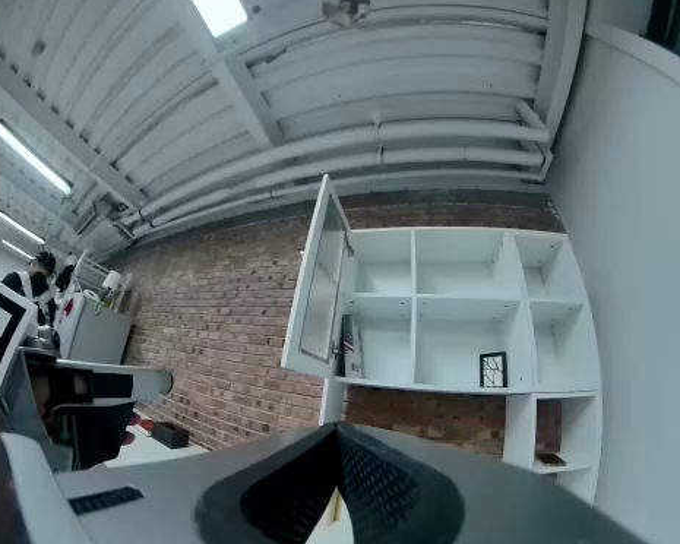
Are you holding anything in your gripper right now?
No, I don't see anything held in my gripper.
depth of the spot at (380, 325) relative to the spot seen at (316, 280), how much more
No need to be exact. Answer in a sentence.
The range offset of the spot at (380, 325) beyond the spot seen at (316, 280) is 0.32 m.
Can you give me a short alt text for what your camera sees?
A wide-angle view of a white shelving unit against a brick wall, under a white ceiling with pipes.
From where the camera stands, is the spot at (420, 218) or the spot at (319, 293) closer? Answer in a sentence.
When the spot at (420, 218) and the spot at (319, 293) are compared by distance to the camera, the closer is the spot at (319, 293).
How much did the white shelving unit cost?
I can't tell from a photo.
